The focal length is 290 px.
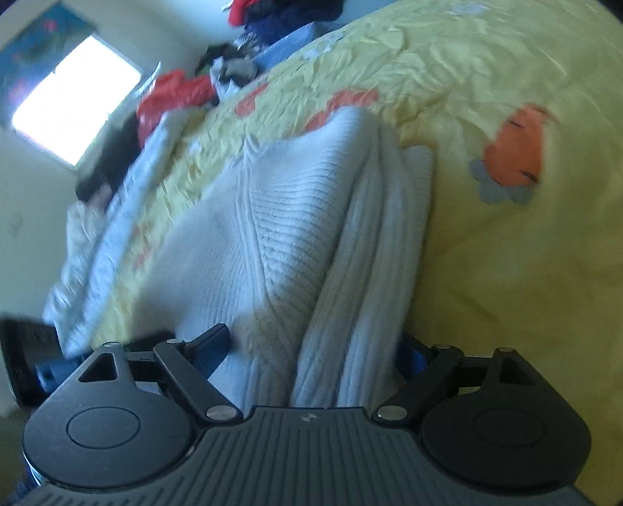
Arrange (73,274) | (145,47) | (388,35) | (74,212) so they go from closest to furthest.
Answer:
(388,35) < (73,274) < (74,212) < (145,47)

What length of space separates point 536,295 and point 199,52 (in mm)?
3115

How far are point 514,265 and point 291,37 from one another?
81.7 cm

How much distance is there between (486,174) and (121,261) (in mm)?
678

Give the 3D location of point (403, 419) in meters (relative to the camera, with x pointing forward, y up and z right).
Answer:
(0.055, -0.035, 0.021)

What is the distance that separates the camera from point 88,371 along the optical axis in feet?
0.201

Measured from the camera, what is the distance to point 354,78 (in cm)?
31.1

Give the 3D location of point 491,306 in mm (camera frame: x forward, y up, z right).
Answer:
(124, -23, 93)

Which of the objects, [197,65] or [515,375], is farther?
[197,65]

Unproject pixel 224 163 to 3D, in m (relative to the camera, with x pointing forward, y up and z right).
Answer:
(0.427, 0.152, -0.132)

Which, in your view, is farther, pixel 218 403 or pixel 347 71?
pixel 347 71

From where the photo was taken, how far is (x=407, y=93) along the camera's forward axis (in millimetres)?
235

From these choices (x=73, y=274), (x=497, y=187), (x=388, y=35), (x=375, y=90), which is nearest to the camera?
(x=497, y=187)

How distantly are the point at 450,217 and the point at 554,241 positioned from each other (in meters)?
0.067

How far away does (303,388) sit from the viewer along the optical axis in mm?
108

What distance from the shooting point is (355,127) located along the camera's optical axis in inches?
6.04

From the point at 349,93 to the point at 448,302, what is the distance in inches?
10.75

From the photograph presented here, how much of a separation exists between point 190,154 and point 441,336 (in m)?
0.612

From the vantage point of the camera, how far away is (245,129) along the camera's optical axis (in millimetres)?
446

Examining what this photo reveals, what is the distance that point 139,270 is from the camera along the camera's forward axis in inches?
19.04

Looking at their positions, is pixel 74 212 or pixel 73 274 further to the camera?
pixel 74 212

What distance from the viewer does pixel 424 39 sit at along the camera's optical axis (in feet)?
0.847

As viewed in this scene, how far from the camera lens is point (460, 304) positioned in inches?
5.34
